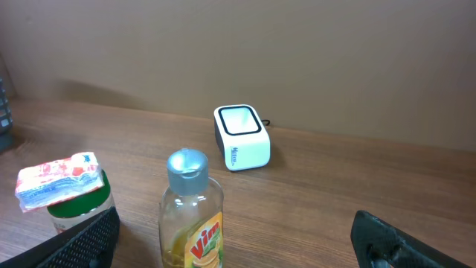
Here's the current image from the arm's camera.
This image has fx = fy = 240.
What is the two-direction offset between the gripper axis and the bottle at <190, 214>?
Shift 0.035 m to the left and 0.062 m down.
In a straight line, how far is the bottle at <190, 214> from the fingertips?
It's 0.100 m.
